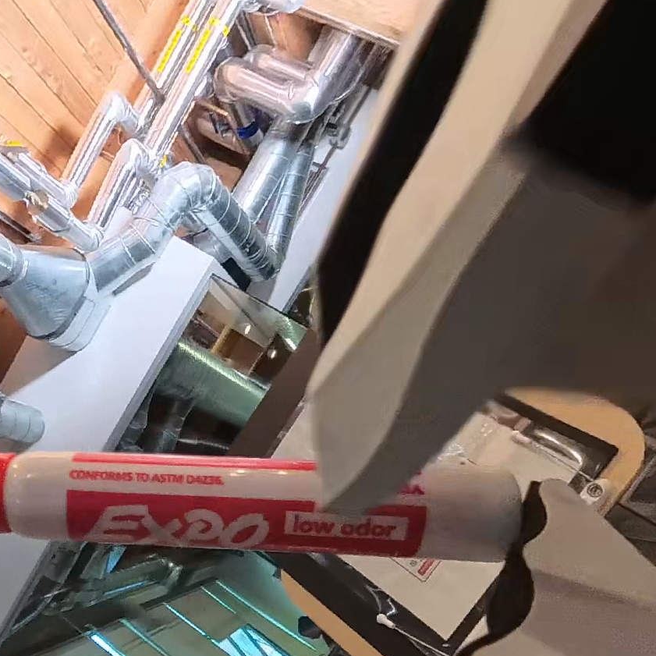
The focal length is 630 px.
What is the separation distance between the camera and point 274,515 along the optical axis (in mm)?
109

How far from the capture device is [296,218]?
15.091 feet

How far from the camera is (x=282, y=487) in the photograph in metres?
0.110

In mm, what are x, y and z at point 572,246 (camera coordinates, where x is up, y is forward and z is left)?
(6, 69, -22)

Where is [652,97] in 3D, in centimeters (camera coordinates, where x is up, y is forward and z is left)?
(1.7, 6.4, -2.5)

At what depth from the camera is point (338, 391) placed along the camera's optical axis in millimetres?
88

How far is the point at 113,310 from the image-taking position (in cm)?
327.5

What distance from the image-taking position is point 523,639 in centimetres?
8.1

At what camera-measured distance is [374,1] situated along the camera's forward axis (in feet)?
11.312

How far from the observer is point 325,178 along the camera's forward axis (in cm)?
469.4

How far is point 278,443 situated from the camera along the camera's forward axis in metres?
0.753

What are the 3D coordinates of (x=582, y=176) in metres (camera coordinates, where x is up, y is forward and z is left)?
(0.011, 0.066, -0.021)
